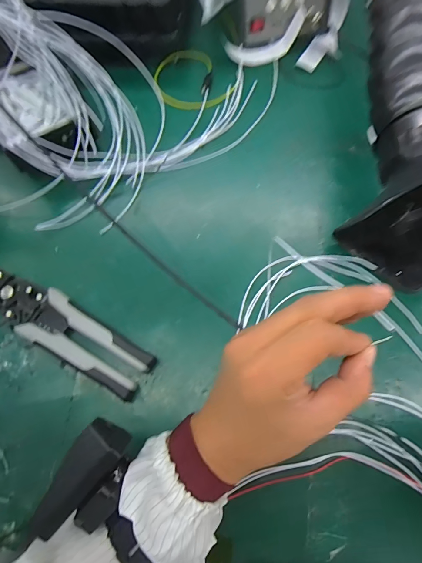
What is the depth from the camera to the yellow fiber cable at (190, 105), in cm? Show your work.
Opposite edges: (160, 89), (229, 89)
Physical size parallel to the image plane ≈ 9.2 cm
Size in the image = 229 − 160 = 69 px
Focal length ≈ 330 px
Depth = focal length × physical size ÷ size in the image = 330 × 9.2 ÷ 69 = 44.0 cm
